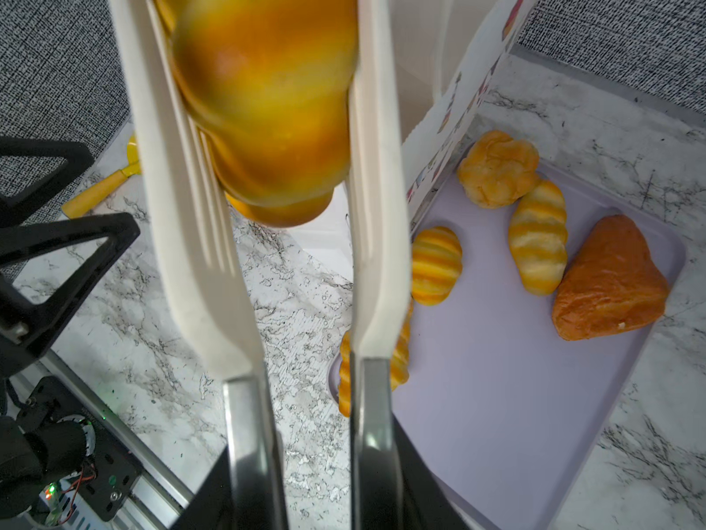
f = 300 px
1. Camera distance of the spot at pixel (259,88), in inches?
2.4in.
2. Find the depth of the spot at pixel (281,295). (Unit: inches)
15.7in.
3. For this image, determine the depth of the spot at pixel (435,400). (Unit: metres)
0.366m.
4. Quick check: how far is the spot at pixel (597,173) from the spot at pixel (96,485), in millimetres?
744mm.
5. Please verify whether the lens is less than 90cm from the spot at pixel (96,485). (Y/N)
Y.
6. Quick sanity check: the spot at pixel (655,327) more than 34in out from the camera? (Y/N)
N.
